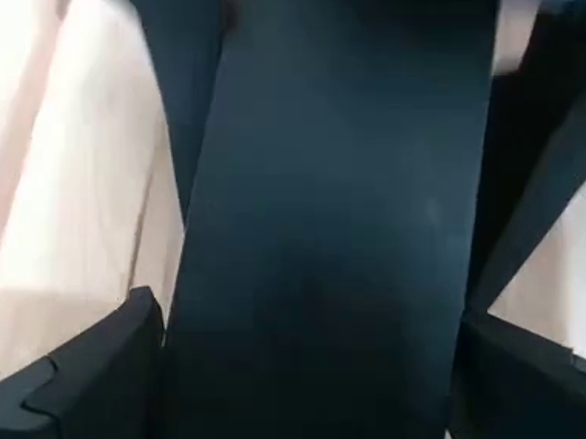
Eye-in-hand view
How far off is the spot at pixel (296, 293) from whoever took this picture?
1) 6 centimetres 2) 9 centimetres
2)
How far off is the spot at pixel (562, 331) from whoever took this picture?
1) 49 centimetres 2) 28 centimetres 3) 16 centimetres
3)
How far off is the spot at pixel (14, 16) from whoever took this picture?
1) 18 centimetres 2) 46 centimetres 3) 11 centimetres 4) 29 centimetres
1)
